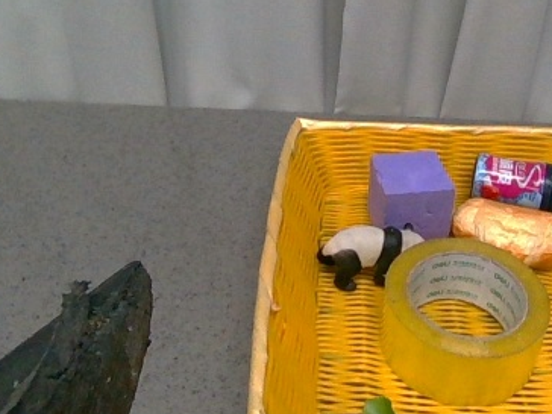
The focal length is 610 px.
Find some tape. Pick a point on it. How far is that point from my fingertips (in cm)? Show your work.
Where the fingertips would meet: pixel (403, 283), depth ≈ 10.2 cm
Tape: pixel (458, 369), depth ≈ 37.2 cm
Ahead = object depth - fingertip depth = 37.2 - 10.2 = 27.0 cm
Right of the fingertips ≈ 6.2 cm
Down from the fingertips ≈ 10.2 cm
Straight-line distance = √(ahead² + right² + down²) = √(27.0² + 6.2² + 10.2²) = 29.5 cm
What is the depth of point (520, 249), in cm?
46.4
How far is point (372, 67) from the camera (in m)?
0.68
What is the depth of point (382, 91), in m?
0.70
